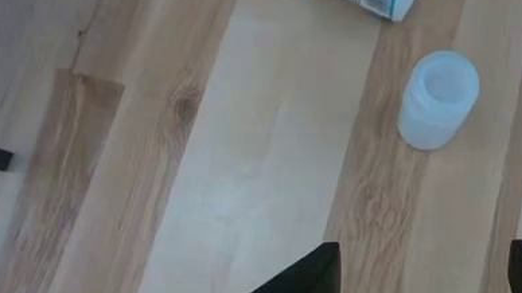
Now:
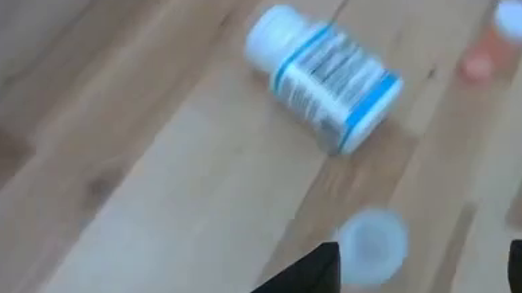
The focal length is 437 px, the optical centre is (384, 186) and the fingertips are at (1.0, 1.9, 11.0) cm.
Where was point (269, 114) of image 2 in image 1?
[312, 4]
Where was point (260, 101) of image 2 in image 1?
out of view
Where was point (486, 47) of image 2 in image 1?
out of view
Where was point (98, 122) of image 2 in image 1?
[166, 50]
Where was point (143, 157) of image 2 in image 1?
[213, 71]
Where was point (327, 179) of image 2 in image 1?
[385, 49]
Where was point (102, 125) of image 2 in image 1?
[170, 51]
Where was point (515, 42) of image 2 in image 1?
out of view
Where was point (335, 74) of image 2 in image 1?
out of view
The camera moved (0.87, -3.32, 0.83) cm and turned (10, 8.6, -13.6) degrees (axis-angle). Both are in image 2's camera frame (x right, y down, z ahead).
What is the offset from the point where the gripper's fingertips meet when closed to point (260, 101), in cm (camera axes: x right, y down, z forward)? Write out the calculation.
Same point in image 1: out of view, so can't triangulate
Depth by eye ≈ 26.4 cm
Right of the camera = (x - centre x) × depth / focal length = (260 - 384) × 26.4 / 437 = -7.5 cm
Down from the camera = (y - centre y) × depth / focal length = (101 - 186) × 26.4 / 437 = -5.1 cm
Offset = (right, down, depth) - fingertips = (-7.5, -5.1, 26.4) - (1.0, 1.9, 11.0) = (-8.5, -7.0, 15.4) cm
Between the fingers? no
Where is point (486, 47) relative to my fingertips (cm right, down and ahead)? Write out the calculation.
Same point in image 1: out of view, so can't triangulate
Depth by eye ≈ 28.2 cm
Right of the camera = (x - centre x) × depth / focal length = (486 - 384) × 28.2 / 437 = 6.6 cm
Down from the camera = (y - centre y) × depth / focal length = (47 - 186) × 28.2 / 437 = -9.0 cm
Offset = (right, down, depth) - fingertips = (6.6, -9.0, 28.2) - (1.0, 1.9, 11.0) = (5.6, -10.9, 17.2) cm
Between the fingers? no
